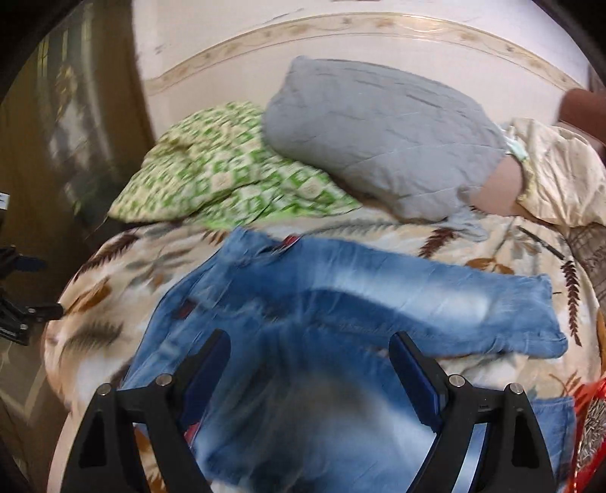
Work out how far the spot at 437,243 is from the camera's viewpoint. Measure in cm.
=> 37.9 centimeters
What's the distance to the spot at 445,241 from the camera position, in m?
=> 0.381 meters
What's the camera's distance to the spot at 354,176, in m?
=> 0.445 meters
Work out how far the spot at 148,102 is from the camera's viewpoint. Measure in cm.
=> 74.7 centimeters
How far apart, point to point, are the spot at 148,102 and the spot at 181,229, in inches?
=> 37.0 inches
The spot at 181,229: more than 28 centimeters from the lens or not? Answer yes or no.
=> yes
